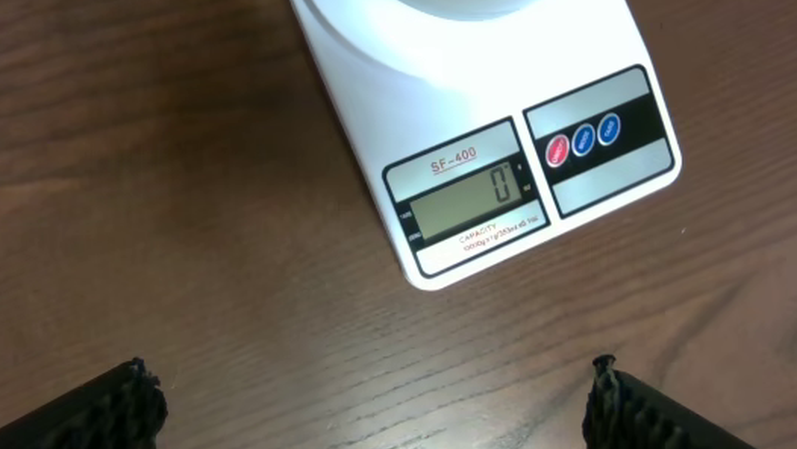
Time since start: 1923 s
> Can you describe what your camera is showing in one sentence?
A white digital scale with a small display and a few buttons sits on a dark brown wooden surface, with the tips of my black gripper at the bottom edge.
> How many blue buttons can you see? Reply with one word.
Two
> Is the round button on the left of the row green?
No, it's red.
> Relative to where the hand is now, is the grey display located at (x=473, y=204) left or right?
Right
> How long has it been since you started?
It has been 1923 seconds since I started.
